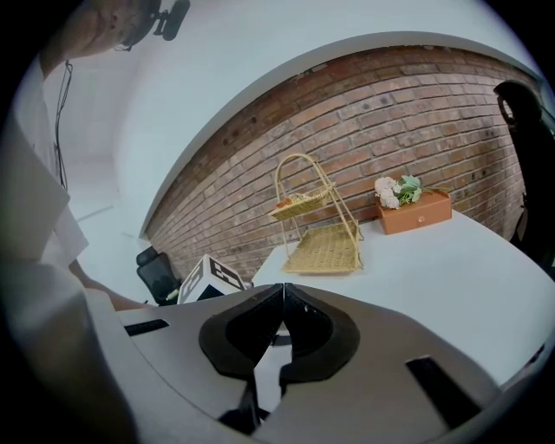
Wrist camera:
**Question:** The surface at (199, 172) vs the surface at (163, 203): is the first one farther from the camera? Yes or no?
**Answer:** no

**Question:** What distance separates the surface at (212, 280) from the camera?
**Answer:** 10.8cm

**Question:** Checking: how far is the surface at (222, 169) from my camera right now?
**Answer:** 66.6cm

